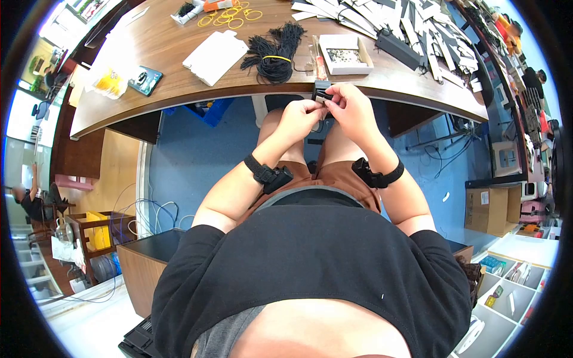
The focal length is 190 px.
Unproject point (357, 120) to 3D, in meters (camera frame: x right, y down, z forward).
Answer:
(0.116, -0.087, 0.277)

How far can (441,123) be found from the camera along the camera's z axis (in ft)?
3.588

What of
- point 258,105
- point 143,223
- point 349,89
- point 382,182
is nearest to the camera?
point 349,89

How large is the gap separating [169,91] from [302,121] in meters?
0.340

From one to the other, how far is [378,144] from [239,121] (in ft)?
3.147

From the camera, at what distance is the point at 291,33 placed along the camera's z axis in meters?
0.333

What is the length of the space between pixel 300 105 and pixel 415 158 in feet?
3.777

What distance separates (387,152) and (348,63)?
222 millimetres

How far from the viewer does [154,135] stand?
108.9 centimetres

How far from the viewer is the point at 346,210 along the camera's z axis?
262mm

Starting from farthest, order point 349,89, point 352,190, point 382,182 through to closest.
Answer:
point 352,190, point 382,182, point 349,89

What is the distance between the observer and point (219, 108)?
1.040m

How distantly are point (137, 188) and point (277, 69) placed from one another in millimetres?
1347

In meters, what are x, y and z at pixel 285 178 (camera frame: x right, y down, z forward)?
(-0.002, 0.010, 0.387)

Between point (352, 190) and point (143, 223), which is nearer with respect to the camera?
point (352, 190)

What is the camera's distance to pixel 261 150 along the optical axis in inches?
13.25

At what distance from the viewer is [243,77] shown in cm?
35.2

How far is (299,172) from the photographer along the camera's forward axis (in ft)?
1.716

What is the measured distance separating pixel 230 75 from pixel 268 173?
236mm

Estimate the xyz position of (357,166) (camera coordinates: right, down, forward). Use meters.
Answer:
(0.148, -0.013, 0.362)

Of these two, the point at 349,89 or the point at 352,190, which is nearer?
the point at 349,89

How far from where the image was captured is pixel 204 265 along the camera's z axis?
17.9 centimetres

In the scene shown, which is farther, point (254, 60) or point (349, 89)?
point (254, 60)
